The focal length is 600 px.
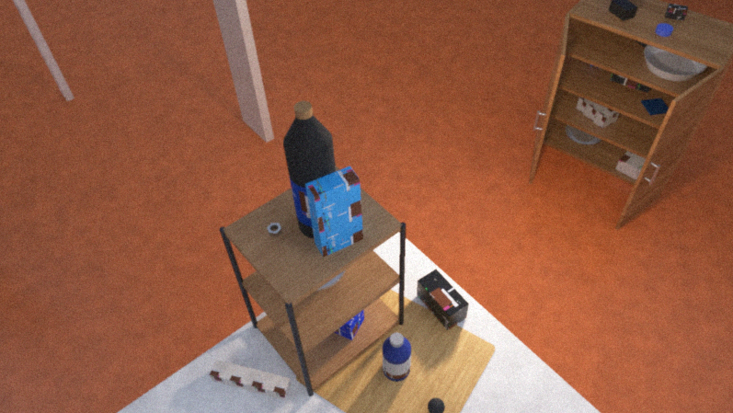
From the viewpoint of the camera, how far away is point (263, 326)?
1.534m

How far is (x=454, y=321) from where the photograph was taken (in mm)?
1511

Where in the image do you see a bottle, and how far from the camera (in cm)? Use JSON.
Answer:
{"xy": [307, 159], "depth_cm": 104.4}

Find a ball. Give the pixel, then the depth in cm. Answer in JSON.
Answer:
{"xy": [436, 407], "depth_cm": 136.1}

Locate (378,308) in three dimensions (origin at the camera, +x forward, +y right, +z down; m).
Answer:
(1.555, 0.031, 0.264)

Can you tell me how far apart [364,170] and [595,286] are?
1127 millimetres

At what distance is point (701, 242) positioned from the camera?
248.5 centimetres

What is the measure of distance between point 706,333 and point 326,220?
179.3 centimetres

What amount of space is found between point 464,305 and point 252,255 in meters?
0.571

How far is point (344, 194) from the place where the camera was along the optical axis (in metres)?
1.087

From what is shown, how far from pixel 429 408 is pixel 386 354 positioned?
0.157m

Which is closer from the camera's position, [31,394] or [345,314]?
[345,314]

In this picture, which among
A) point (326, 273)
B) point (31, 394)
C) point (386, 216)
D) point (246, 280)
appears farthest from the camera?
point (31, 394)

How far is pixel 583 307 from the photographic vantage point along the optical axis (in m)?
2.307

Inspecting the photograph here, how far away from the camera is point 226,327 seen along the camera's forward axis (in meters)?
2.305

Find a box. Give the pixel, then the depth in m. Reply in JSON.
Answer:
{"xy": [441, 299], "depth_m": 1.501}

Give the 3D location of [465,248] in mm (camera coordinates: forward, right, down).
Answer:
(2505, 414, 177)

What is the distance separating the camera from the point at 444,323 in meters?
1.519

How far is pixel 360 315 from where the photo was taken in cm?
149.0
